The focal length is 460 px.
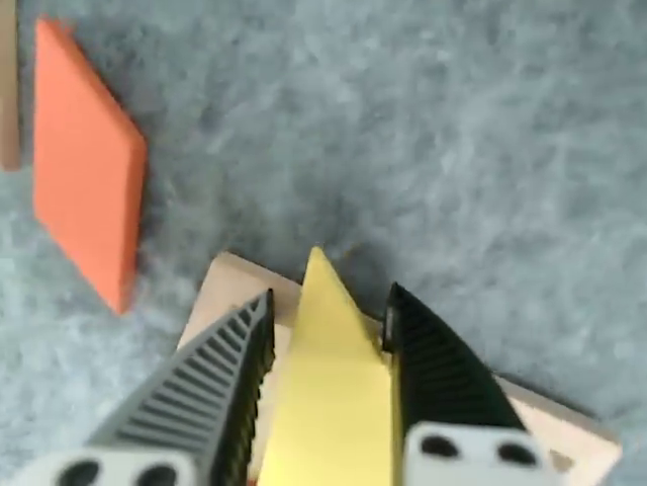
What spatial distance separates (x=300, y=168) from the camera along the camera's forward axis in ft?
0.358

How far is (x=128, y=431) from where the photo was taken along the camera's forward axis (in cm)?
7.9

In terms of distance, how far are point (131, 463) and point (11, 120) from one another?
8.8 cm

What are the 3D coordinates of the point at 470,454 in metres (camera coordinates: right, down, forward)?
(0.023, 0.032, 0.072)

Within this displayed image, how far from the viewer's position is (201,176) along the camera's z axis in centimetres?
11.2

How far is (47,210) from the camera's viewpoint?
0.116 metres

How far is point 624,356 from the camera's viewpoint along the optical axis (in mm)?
121

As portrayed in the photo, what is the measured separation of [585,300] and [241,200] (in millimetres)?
90

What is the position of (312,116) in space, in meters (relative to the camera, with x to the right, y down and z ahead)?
(-0.002, -0.030, 0.105)

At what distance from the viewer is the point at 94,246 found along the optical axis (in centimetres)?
11.3

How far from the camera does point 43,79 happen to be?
0.102 m

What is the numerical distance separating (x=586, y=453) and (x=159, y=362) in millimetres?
119

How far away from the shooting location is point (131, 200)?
0.109m

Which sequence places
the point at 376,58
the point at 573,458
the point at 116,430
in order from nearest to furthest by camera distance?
the point at 116,430
the point at 376,58
the point at 573,458

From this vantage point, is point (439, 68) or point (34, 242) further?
point (34, 242)

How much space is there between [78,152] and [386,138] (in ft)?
0.233

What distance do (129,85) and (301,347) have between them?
2.91 inches

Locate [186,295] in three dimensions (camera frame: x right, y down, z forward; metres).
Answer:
(-0.037, 0.013, 0.124)

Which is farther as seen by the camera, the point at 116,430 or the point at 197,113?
the point at 197,113

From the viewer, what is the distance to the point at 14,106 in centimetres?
10.9

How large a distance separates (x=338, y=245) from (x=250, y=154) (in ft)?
0.102

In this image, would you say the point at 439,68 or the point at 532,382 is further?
the point at 532,382

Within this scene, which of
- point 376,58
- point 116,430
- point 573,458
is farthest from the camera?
point 573,458
